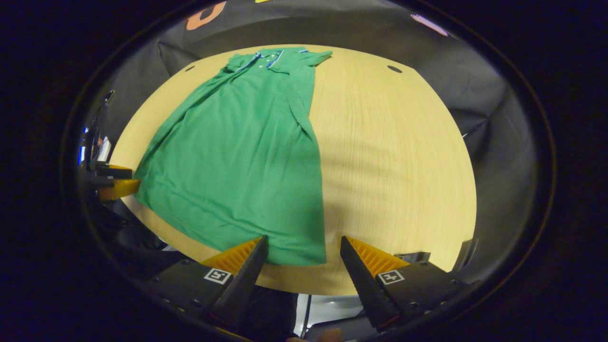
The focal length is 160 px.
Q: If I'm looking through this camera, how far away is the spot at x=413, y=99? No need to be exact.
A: about 24 centimeters
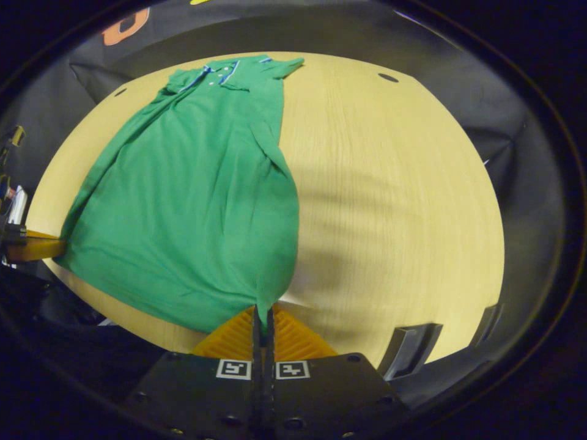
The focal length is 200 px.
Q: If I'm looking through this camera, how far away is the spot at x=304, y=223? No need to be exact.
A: about 17 centimeters
